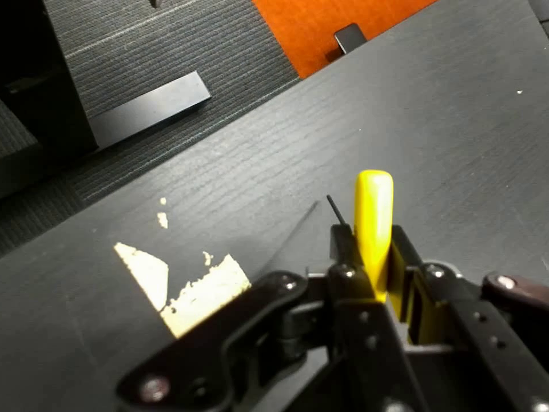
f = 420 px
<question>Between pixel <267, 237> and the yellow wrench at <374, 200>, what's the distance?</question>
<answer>Approx. 112 millimeters</answer>
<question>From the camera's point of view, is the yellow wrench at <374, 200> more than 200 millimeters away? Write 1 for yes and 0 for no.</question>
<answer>0</answer>
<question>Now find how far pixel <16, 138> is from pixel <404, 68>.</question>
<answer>Approx. 871 millimeters</answer>
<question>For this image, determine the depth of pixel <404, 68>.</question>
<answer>Approx. 298 millimeters</answer>
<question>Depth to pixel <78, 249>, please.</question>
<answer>Approx. 219 millimeters</answer>
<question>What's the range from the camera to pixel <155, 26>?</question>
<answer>Approx. 1022 millimeters</answer>
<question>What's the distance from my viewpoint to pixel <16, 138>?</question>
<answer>Approx. 896 millimeters</answer>
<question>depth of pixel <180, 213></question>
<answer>Approx. 237 millimeters</answer>
